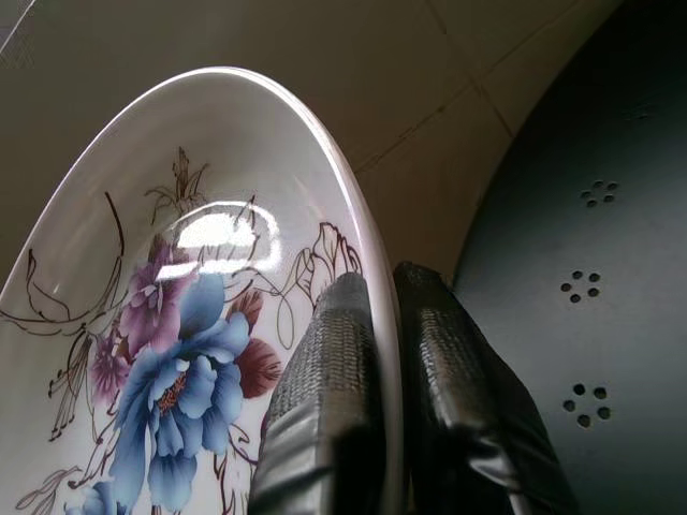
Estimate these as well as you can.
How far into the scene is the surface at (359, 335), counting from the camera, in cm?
Somewhere near 6.5 cm.
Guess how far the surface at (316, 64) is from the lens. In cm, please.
The surface at (316, 64) sits about 30.9 cm away.
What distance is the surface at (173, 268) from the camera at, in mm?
Somewhere near 163 mm.
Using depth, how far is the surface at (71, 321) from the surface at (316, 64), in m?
Straight line: 0.226 m.
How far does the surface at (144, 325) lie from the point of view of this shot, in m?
Approximately 0.163 m.
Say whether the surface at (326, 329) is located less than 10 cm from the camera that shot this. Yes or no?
yes
